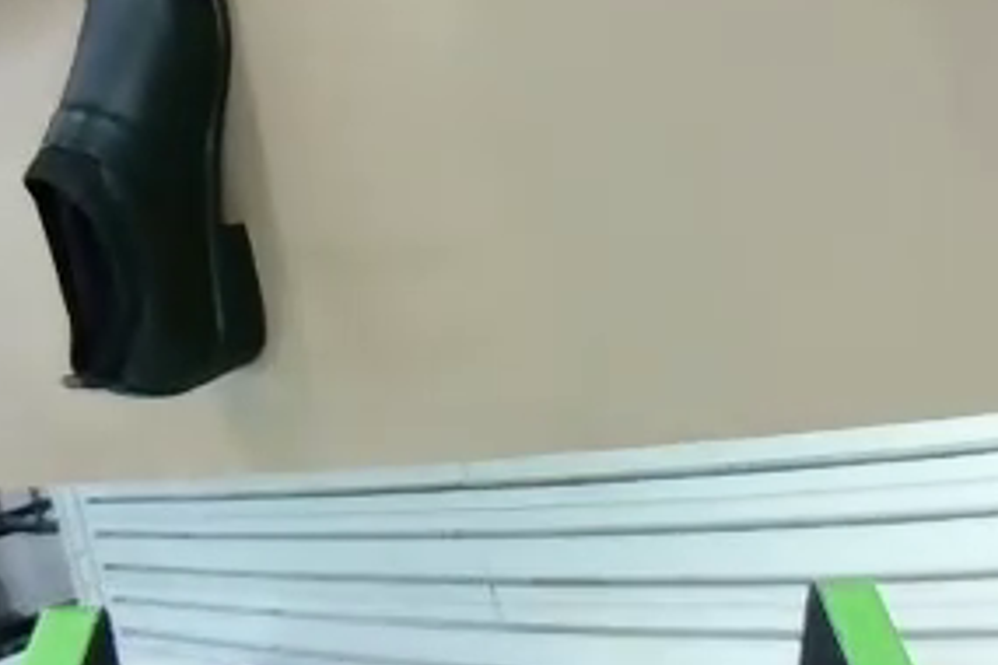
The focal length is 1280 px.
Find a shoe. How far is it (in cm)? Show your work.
Location: (127, 173)
Endpoints: (48, 135), (222, 114)
Apparent size = sqrt((222 - 48)**2 + (135 - 114)**2) = 175 px
Real size ~ 8.5 cm
Depth = focal length * real size / apparent size = 1280 * 8.5 / 175 = 62.2 cm
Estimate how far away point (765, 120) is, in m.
0.44
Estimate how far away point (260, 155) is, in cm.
62.1
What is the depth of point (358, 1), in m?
0.56
